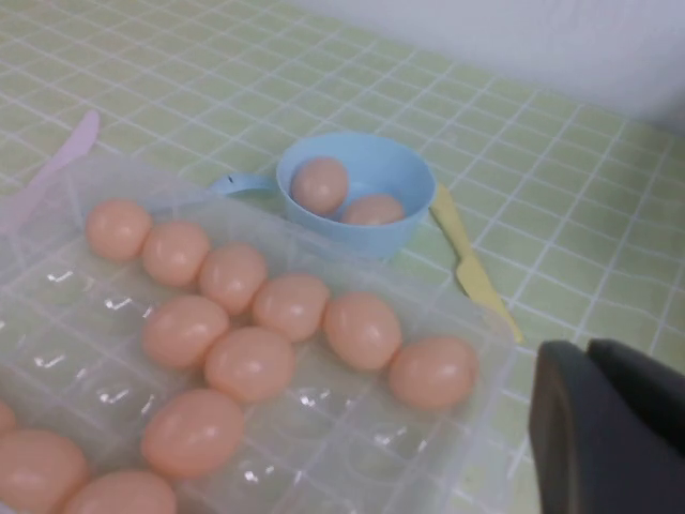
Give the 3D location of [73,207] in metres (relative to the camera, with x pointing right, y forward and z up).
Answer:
(-0.194, 0.485, 0.043)

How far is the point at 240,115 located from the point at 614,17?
37.9 centimetres

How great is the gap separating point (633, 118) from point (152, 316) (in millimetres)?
541

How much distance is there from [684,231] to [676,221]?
0.014 metres

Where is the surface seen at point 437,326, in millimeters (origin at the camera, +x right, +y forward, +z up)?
(64, 401, -38)

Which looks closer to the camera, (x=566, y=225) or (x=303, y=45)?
(x=566, y=225)

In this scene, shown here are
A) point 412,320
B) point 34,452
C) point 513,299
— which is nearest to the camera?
point 34,452

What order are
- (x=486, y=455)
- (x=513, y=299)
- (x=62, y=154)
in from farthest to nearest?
1. (x=62, y=154)
2. (x=513, y=299)
3. (x=486, y=455)

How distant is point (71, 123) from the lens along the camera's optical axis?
587mm

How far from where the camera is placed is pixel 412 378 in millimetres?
372

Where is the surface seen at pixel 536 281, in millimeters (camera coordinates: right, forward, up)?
(152, 488, -13)

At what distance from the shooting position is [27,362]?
39.4 centimetres

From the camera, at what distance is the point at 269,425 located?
0.373 metres

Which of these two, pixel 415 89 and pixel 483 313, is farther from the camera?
pixel 415 89

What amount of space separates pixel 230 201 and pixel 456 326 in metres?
0.192

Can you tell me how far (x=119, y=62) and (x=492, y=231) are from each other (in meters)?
0.422

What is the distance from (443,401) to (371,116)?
353mm

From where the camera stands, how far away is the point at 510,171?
0.590m

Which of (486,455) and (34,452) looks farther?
(486,455)

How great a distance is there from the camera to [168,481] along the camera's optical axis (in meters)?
0.339

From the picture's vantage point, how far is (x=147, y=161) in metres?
0.554

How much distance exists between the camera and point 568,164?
0.606 meters

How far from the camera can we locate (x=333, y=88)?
0.673 meters
